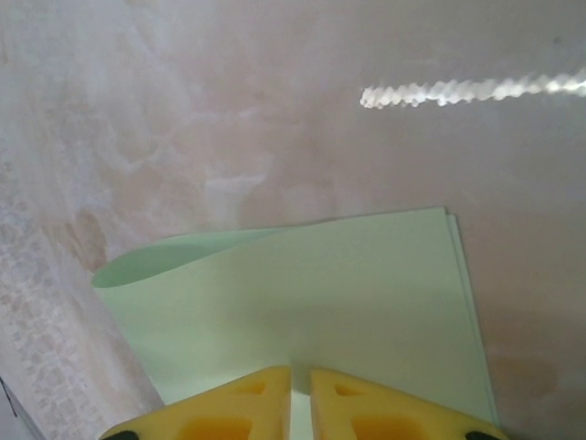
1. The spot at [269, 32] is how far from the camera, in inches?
Approximately 2.8 in
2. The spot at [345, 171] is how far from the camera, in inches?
Approximately 2.7 in
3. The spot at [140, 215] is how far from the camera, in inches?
Approximately 4.9 in
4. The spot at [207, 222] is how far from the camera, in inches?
Approximately 4.0 in
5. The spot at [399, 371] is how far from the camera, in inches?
Approximately 2.9 in
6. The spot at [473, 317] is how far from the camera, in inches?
Approximately 2.4 in
